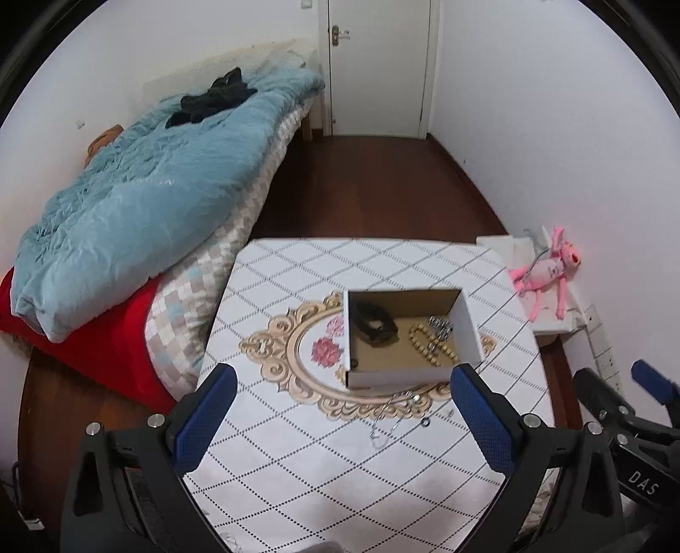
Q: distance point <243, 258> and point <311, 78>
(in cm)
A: 147.5 cm.
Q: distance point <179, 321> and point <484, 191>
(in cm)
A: 157.0 cm.
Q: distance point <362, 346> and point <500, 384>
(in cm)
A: 23.1 cm.
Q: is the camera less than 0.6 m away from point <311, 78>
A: No.
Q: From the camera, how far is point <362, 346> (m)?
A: 0.382 m.
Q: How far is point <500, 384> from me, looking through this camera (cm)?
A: 33.4 cm.
